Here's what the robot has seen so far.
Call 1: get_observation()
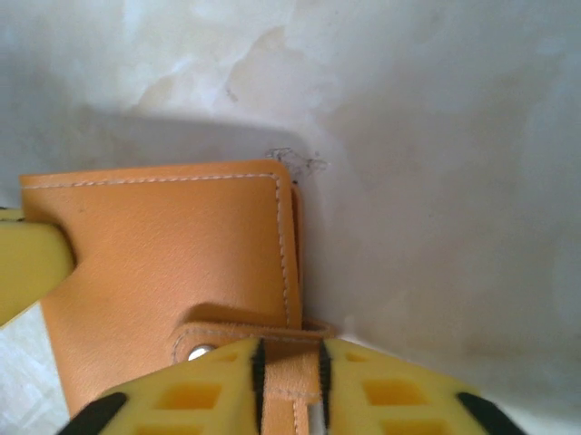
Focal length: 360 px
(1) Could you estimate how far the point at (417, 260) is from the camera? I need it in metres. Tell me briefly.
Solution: Roughly 0.084 m from the viewpoint.
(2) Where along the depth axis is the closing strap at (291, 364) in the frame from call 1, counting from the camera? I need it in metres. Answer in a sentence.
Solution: The closing strap at (291, 364) in the frame from call 1 sits about 0.094 m away.
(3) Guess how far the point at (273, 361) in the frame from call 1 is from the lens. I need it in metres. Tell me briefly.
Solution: That's 0.095 m.
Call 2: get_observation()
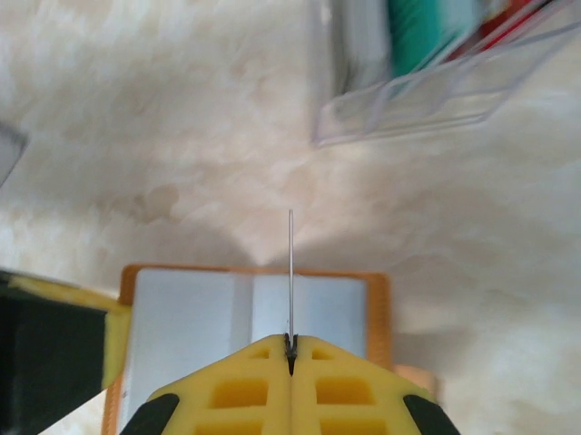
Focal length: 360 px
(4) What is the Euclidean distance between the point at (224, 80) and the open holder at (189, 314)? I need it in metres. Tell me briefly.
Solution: It's about 0.161 m.
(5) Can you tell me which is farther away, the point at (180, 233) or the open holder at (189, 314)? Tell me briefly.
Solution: The point at (180, 233) is farther.
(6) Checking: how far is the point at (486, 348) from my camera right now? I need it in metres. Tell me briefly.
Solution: Depth: 0.168 m.
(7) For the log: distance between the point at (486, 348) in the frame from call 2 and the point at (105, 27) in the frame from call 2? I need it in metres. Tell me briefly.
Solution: About 0.365 m apart.
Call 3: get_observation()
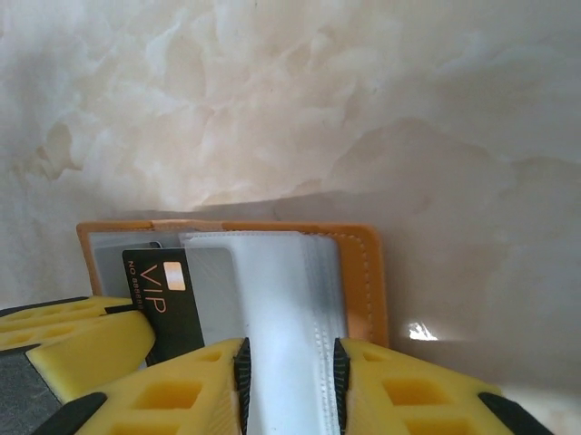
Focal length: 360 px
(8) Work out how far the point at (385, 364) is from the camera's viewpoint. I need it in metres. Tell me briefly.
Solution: Somewhere near 0.074 m.
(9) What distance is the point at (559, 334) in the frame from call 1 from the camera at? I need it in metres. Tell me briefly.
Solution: Depth: 0.075 m.
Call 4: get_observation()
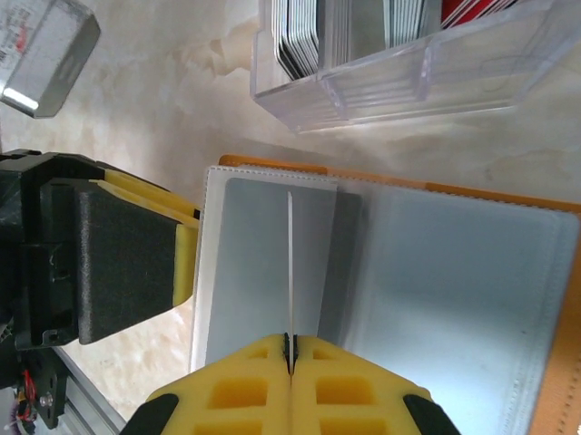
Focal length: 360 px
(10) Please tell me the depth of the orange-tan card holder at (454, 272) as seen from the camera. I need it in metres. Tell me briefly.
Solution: Depth: 0.124 m.
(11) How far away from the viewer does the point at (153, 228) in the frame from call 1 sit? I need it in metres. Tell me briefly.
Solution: Its depth is about 0.098 m.
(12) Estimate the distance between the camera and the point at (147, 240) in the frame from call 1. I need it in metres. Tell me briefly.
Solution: It's about 0.100 m away.
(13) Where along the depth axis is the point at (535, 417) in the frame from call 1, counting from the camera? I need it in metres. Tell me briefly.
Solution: Estimated at 0.083 m.
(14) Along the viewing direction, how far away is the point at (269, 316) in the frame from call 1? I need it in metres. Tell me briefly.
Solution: Somewhere near 0.094 m.
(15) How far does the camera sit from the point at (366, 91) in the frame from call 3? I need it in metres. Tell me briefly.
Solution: That's 0.099 m.
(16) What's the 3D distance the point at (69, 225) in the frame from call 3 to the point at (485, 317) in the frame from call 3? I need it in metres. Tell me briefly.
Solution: I get 0.205 m.
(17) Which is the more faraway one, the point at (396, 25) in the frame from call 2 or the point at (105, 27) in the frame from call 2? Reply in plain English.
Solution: Looks like the point at (105, 27) in the frame from call 2.
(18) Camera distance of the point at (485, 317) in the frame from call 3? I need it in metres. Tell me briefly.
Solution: It's 0.094 m away.
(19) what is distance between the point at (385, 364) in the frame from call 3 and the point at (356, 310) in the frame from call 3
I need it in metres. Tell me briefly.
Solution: Roughly 0.034 m.
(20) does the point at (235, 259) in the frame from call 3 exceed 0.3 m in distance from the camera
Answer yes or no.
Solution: no
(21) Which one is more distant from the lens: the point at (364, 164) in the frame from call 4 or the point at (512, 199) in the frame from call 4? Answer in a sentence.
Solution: It would be the point at (364, 164) in the frame from call 4.
